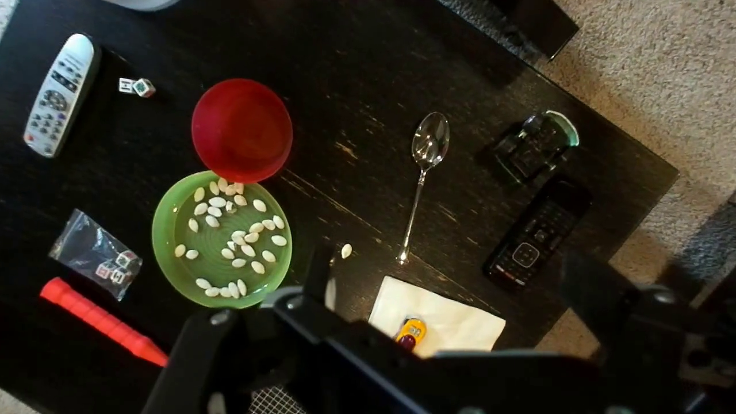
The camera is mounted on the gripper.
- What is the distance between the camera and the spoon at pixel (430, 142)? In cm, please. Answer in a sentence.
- From the lens, the spoon at pixel (430, 142) is about 48.8 centimeters away.
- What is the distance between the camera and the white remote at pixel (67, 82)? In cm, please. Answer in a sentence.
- From the lens, the white remote at pixel (67, 82) is about 53.9 centimeters away.
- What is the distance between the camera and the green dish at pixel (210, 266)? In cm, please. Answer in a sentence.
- From the lens, the green dish at pixel (210, 266) is about 56.8 centimeters away.
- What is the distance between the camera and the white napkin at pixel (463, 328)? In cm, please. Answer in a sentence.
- From the lens, the white napkin at pixel (463, 328) is about 55.2 centimeters away.
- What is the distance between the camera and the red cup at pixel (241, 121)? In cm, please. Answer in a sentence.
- From the lens, the red cup at pixel (241, 121) is about 53.0 centimeters away.
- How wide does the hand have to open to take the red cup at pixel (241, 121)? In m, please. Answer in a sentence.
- The width across the red cup at pixel (241, 121) works out to 0.118 meters.
